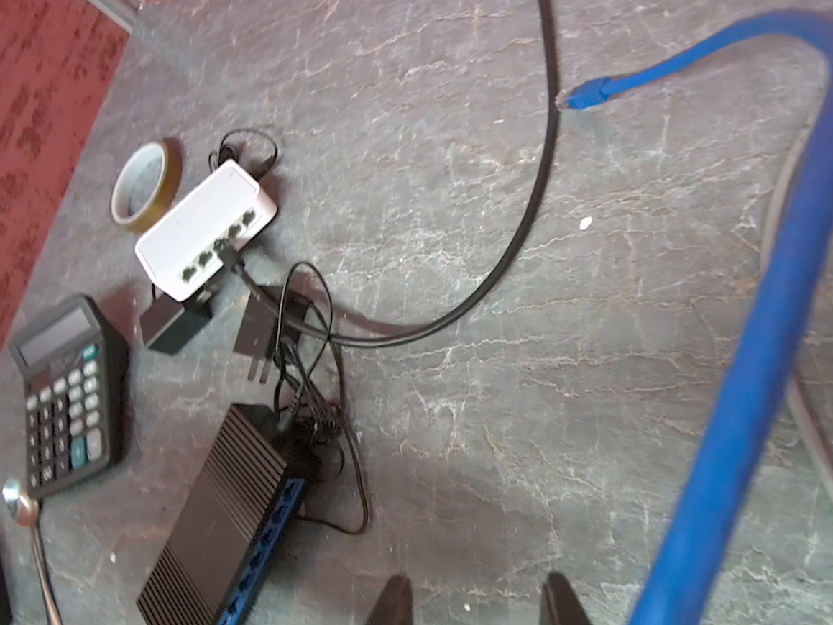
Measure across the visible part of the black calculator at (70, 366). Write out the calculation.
True span ≈ 15.0 cm
Edges: (62, 301), (86, 479)
Span in the image = √((86 − 62)² + (479 − 301)²) = 180 px
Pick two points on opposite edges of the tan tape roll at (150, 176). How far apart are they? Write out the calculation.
True span ≈ 9.2 cm
Edges: (122, 228), (171, 145)
Span in the image = √((171 − 122)² + (228 − 145)²) = 96 px
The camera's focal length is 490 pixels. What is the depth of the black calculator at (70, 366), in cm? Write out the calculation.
Depth = focal length × true span ÷ span in the image = 490 × 15.0 ÷ 180 = 40.8 cm
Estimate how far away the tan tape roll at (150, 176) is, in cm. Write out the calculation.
Depth = focal length × true span ÷ span in the image = 490 × 9.2 ÷ 96 = 47.0 cm
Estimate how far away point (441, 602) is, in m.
0.26
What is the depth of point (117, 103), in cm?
60.3
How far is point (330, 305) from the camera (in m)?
0.34
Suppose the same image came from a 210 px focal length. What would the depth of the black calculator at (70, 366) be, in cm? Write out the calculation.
Depth = focal length × true span ÷ span in the image = 210 × 15.0 ÷ 180 = 17.5 cm
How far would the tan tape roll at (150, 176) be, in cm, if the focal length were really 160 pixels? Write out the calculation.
Depth = focal length × true span ÷ span in the image = 160 × 9.2 ÷ 96 = 15.3 cm
